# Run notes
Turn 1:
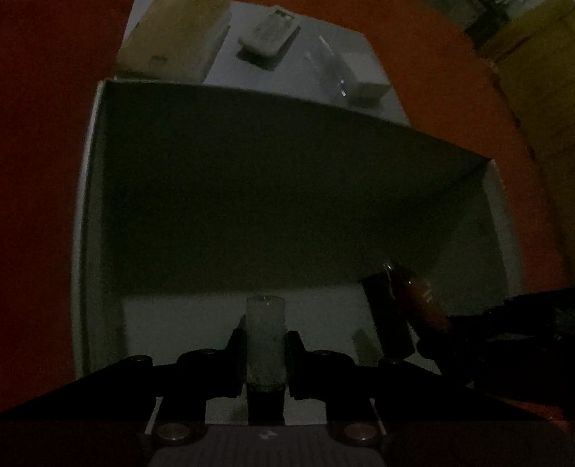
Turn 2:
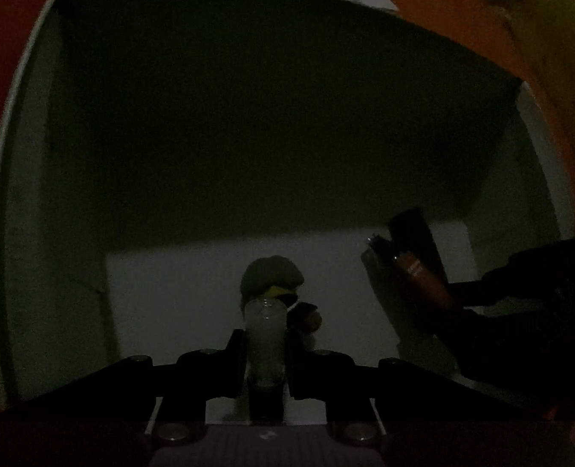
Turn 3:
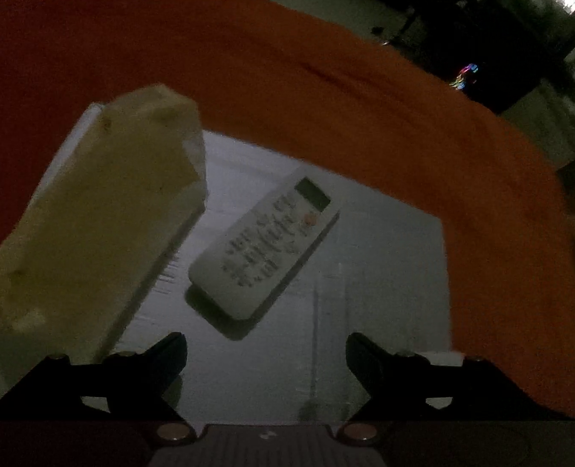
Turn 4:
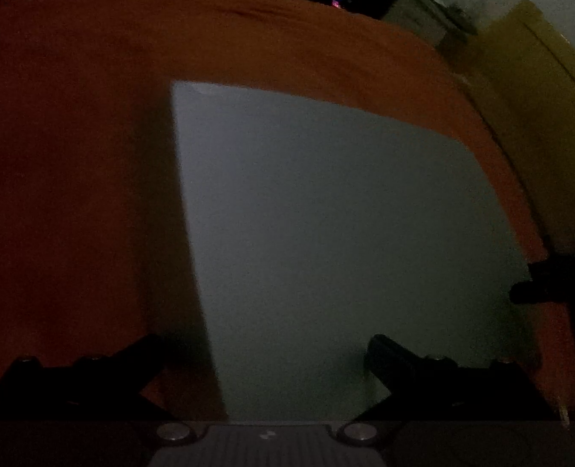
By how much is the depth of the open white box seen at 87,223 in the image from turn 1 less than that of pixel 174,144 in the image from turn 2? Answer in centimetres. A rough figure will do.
9 cm

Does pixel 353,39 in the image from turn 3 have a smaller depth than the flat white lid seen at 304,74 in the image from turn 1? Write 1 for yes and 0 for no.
0

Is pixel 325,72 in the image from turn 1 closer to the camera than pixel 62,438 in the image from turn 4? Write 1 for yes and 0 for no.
0

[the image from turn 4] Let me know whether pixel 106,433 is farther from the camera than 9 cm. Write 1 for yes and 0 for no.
0

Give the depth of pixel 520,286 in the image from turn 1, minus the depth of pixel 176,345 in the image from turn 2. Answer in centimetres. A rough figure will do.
6 cm

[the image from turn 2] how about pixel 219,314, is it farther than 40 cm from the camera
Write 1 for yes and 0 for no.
0

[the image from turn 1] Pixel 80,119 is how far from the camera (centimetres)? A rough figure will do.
around 24 cm

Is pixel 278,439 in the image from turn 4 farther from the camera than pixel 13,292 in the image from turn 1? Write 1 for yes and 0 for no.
0

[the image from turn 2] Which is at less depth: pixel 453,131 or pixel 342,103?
pixel 342,103

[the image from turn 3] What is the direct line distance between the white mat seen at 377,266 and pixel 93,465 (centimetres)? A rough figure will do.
around 23 cm

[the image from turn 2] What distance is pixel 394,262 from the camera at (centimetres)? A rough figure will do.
around 20 cm

